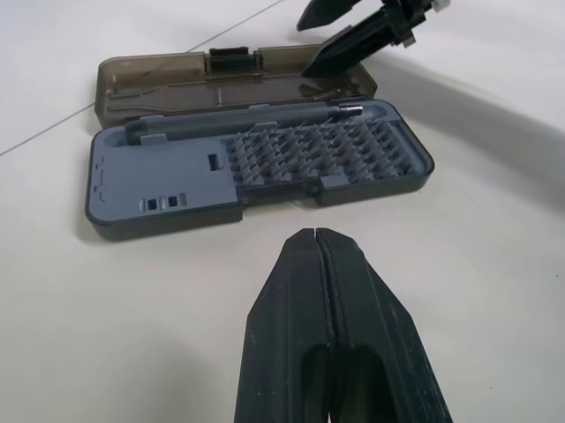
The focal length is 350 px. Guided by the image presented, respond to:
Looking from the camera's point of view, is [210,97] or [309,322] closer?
[309,322]

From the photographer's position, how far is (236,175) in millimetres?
194

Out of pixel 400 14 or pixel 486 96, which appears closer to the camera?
pixel 400 14

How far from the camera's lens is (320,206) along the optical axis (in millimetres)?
205

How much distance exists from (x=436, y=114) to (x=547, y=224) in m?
0.112

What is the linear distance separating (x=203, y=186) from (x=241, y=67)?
5.48 inches

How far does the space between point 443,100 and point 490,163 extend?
74 millimetres

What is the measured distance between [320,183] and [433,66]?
0.203 meters

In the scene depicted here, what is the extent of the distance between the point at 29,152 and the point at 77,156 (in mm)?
30

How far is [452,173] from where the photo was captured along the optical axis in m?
0.231

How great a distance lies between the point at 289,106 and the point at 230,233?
0.299ft

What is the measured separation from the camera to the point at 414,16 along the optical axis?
23.4cm

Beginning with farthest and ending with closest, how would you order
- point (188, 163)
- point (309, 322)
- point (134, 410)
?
point (188, 163), point (134, 410), point (309, 322)

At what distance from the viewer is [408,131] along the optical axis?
0.746 ft

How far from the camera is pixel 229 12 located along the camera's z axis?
355 millimetres

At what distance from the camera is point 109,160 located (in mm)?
194

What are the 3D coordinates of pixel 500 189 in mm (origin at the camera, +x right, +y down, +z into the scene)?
(142, -15, 224)

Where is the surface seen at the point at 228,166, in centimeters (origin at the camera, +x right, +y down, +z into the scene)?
(-3.0, -2.7, 19.8)

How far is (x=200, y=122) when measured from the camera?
0.208m

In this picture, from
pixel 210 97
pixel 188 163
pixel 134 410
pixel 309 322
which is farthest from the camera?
pixel 210 97

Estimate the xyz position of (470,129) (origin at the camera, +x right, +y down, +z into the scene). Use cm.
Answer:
(14.3, -6.4, 26.2)

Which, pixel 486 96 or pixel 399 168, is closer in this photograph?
pixel 399 168

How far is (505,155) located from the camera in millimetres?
245
